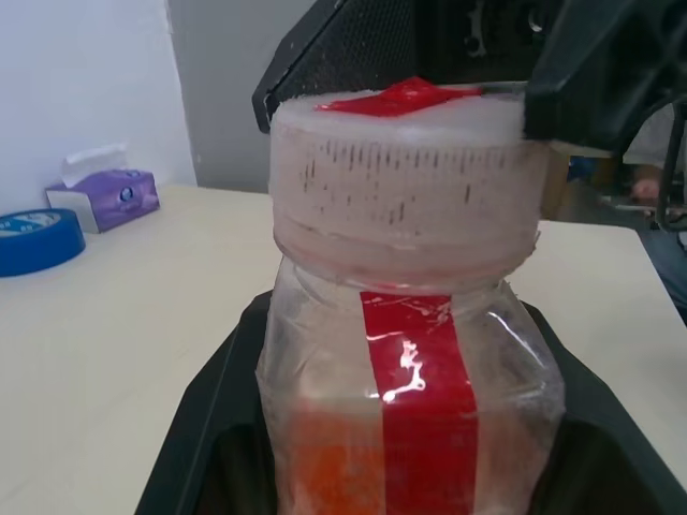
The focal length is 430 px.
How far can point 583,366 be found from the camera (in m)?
0.069

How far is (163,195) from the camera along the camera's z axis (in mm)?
760

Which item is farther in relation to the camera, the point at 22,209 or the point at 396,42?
the point at 22,209

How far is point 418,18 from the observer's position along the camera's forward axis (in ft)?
0.307

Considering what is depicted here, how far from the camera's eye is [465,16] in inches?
3.88

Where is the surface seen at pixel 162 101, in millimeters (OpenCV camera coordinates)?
(-334, -294, 779)

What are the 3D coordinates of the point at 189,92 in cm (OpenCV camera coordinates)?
(-29.3, -31.9, 80.2)

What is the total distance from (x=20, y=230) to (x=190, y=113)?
0.404m

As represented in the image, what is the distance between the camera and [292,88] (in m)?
0.079

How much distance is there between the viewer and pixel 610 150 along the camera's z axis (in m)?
0.061

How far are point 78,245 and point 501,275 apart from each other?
59.0 cm

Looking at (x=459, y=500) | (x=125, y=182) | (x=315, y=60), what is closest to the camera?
(x=459, y=500)

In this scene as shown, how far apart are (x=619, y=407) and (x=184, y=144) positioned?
0.888 m

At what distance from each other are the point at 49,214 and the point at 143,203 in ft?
0.423

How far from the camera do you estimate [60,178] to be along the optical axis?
2.048 feet

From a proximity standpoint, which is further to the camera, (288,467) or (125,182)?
(125,182)

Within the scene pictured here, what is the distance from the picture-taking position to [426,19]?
9.5 centimetres

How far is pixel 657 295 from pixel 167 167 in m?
0.784

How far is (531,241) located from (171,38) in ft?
2.907

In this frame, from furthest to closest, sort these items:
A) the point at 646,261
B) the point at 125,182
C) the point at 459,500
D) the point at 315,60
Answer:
the point at 125,182, the point at 646,261, the point at 315,60, the point at 459,500

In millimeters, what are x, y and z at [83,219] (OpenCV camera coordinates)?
(-364, -57, 589)

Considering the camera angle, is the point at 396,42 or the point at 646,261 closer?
the point at 396,42

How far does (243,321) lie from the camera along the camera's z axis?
74mm
